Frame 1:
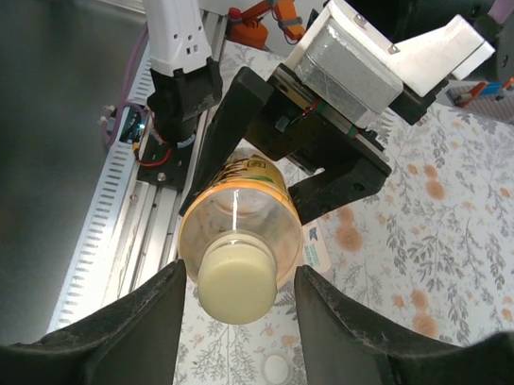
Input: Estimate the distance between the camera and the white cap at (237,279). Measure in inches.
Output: 5.3
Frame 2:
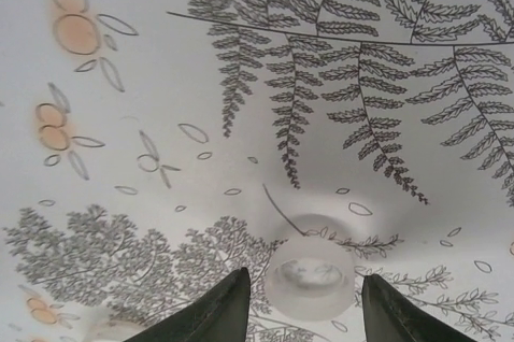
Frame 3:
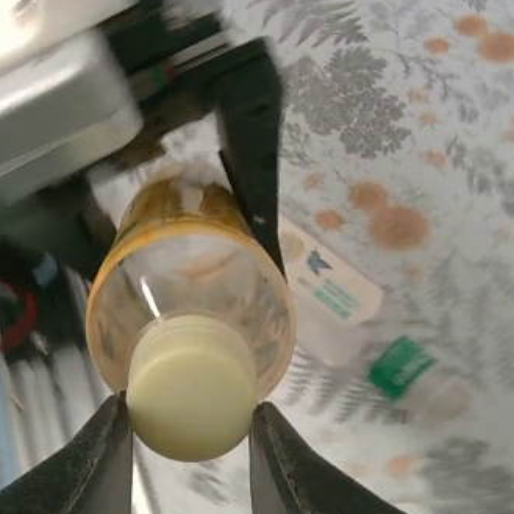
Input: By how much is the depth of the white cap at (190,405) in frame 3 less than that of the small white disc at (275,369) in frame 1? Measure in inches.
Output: 13.5
